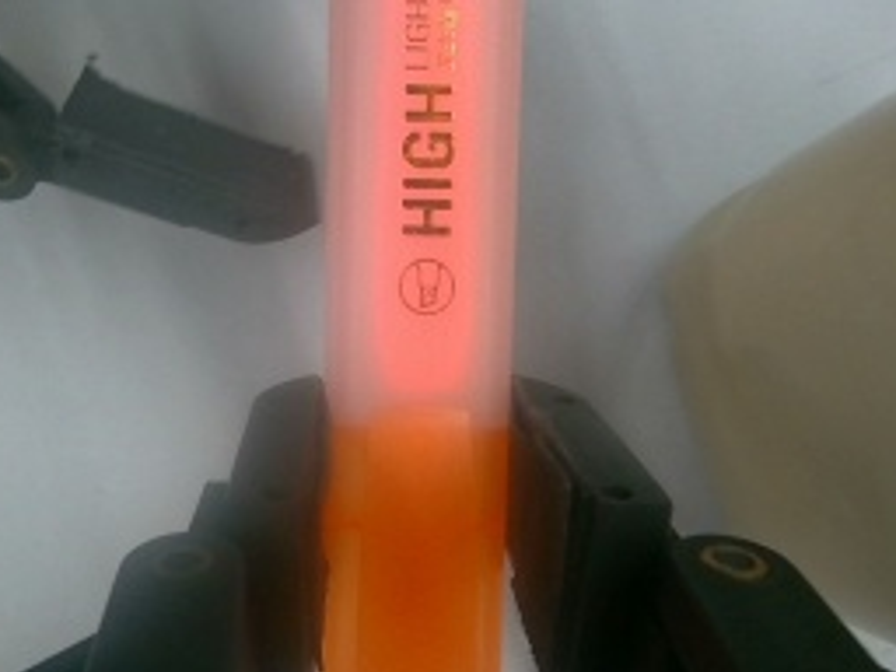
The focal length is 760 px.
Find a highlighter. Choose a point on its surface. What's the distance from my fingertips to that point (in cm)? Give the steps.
Where the fingertips would meet: at (412, 463), depth: about 11.2 cm
Highlighter: at (428, 54), depth: about 8.3 cm
Ahead = object depth - fingertip depth = 8.3 - 11.2 = -2.9 cm
Right of the fingertips: about 0.0 cm
Down from the fingertips: about -4.7 cm
Straight-line distance = sqrt(ahead^2 + right^2 + down^2) = sqrt((-2.9)^2 + 0.0^2 + (-4.7)^2) = 5.5 cm
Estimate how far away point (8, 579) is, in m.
0.17
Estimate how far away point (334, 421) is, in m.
0.09
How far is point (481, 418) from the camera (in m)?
0.09
